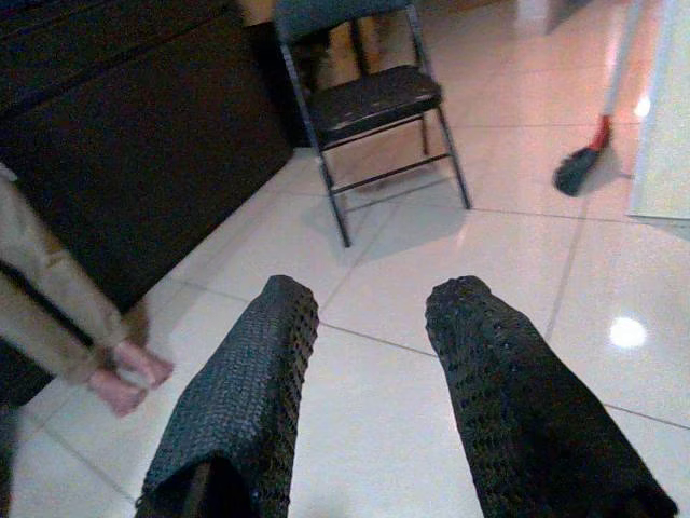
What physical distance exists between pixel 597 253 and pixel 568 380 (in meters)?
1.132

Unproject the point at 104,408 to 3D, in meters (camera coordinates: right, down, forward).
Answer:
(-0.625, 0.401, 1.133)

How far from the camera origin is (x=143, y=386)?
3.752 ft

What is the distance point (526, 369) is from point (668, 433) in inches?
35.60

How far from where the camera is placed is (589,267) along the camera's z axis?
1.021 meters

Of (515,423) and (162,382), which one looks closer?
(515,423)

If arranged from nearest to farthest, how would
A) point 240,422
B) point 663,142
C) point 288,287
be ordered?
1. point 240,422
2. point 288,287
3. point 663,142

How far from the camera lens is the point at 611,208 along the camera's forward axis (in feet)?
3.700

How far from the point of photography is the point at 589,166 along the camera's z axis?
1195 mm

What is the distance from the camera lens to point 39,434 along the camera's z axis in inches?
44.94

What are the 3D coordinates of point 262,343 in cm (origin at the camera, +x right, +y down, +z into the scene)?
(-1.3, 1.4, 6.9)

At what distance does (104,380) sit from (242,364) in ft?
4.096

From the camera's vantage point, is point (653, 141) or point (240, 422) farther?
point (653, 141)

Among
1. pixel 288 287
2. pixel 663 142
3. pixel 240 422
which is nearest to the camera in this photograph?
pixel 240 422

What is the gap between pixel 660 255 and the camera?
988 mm

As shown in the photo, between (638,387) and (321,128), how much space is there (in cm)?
90.7

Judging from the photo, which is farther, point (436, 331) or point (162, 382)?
point (162, 382)

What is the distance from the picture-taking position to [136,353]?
1.143 m

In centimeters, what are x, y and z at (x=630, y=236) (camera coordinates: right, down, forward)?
(68.8, -4.2, 104.8)

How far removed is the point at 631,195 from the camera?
1.053 meters

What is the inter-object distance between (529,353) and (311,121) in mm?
1243

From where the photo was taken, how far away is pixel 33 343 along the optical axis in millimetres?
1020

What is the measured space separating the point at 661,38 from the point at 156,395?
53.71 inches
